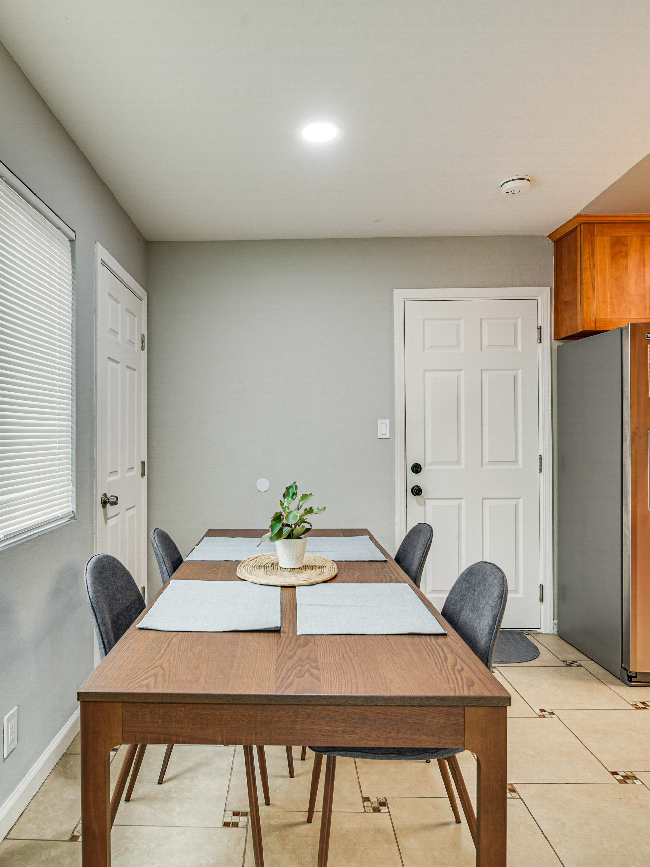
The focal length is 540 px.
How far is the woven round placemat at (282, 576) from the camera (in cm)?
186.8
